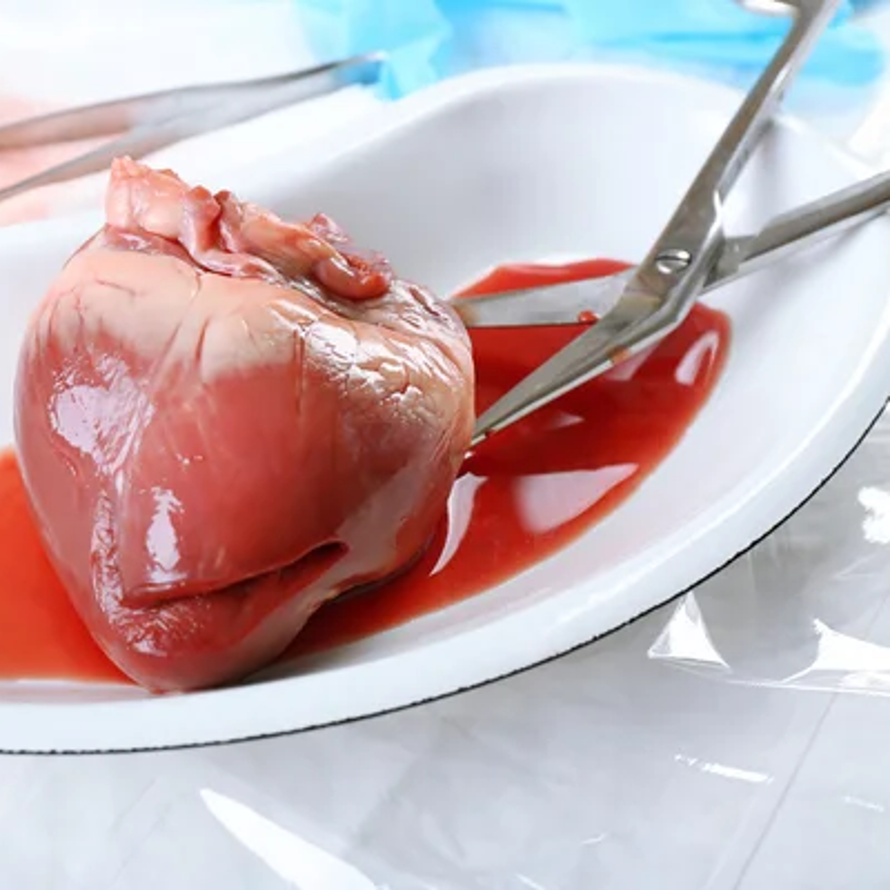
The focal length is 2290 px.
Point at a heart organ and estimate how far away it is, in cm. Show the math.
Pixel: (230, 428)
Endpoints: (181, 686), (270, 214)
Apparent size = √((270 − 181)² + (686 − 214)²) = 480 px
Physical size ≈ 8.6 cm
Depth = focal length × physical size ÷ apparent size = 2290 × 8.6 ÷ 480 = 41.0 cm
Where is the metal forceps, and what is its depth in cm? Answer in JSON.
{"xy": [116, 125], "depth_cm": 60.9}
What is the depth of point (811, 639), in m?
0.420
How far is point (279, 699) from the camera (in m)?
0.378
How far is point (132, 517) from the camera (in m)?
0.402
